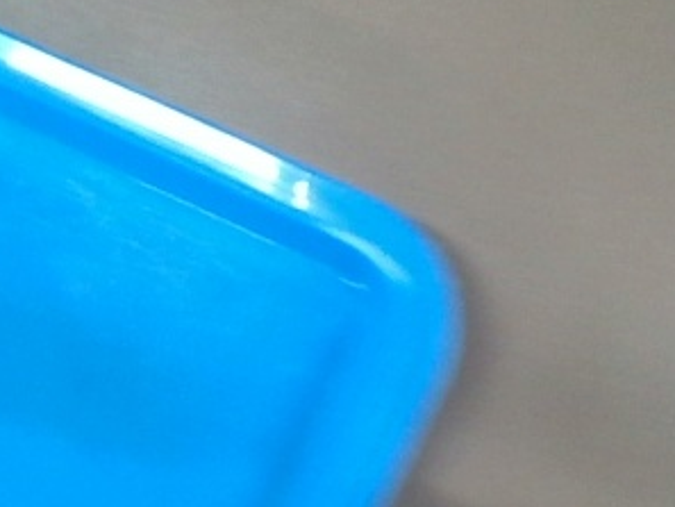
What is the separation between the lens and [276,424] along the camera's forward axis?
0.876 feet

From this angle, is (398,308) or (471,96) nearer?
(398,308)

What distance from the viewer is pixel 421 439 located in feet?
0.861

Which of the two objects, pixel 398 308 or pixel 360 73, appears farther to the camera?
pixel 360 73

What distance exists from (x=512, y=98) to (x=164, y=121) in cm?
9.9

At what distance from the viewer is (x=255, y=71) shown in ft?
0.884

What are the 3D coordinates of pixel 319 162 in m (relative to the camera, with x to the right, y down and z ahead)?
(-0.006, -0.027, 0.266)

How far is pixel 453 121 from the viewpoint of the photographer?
0.262 meters

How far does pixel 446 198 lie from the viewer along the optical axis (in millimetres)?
262

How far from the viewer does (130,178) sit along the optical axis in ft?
0.892

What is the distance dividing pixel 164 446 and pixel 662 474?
15.0 centimetres

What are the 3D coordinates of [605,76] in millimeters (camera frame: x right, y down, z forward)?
(76, -50, 258)

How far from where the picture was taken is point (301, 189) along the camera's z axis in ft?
0.777

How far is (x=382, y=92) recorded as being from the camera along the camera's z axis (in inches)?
10.43

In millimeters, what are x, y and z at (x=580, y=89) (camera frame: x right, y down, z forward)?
(69, -46, 258)

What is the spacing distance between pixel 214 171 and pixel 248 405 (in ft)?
0.244

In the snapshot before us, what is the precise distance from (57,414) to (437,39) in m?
0.164

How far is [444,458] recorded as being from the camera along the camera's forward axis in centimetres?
26.2

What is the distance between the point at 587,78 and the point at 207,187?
113 millimetres

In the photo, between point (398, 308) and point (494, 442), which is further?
point (494, 442)

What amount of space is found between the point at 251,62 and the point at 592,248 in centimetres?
11.5
